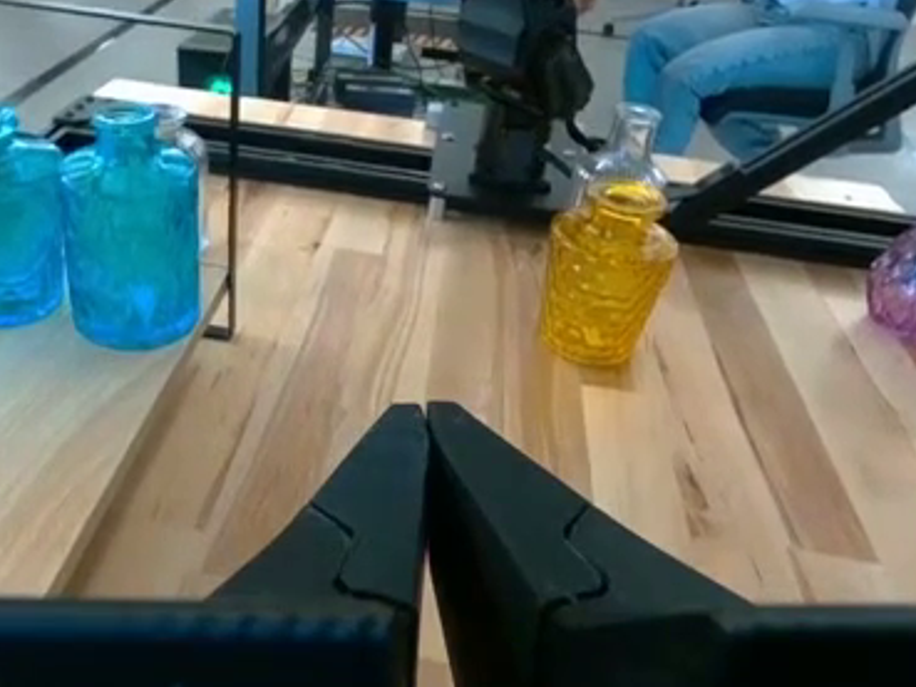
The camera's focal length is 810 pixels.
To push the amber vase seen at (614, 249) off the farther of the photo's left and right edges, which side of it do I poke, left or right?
right

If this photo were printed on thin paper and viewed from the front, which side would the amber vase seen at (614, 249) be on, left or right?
right

